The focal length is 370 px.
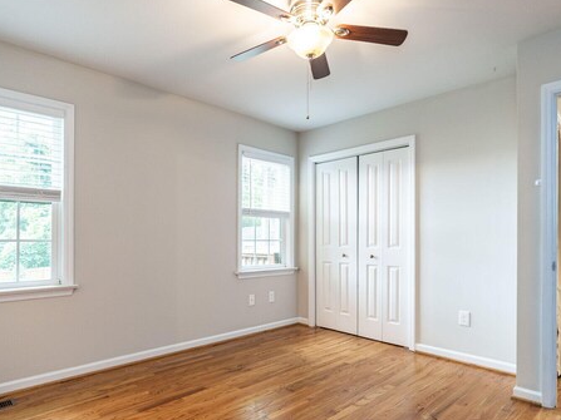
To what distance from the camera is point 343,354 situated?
362 centimetres

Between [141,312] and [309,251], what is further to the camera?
[309,251]

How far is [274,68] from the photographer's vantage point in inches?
124

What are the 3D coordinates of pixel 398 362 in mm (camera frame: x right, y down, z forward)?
(1081, 1411, 3364)

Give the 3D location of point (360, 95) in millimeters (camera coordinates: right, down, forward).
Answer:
(785, -1111, 3745)

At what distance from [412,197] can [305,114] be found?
151 centimetres

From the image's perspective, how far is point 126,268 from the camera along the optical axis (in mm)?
3289

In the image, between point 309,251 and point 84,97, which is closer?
point 84,97

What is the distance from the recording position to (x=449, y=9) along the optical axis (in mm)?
2342

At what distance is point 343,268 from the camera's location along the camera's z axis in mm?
4470

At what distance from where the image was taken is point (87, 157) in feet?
10.3

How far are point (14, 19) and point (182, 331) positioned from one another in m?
2.83

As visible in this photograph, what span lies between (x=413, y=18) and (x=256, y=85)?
1518 mm

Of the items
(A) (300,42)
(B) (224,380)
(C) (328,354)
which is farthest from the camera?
(C) (328,354)

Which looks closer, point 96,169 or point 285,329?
point 96,169

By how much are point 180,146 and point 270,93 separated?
1036mm

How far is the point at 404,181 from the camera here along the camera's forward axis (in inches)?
155

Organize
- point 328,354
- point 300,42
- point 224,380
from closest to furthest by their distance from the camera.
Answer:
point 300,42
point 224,380
point 328,354

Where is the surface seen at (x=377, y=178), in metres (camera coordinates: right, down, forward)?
(1.07, -0.34, 4.18)

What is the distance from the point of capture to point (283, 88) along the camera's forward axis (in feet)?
11.7

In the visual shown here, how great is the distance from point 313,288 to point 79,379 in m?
2.78

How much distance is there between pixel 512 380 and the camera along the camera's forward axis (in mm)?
2944

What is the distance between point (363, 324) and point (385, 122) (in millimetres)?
2269
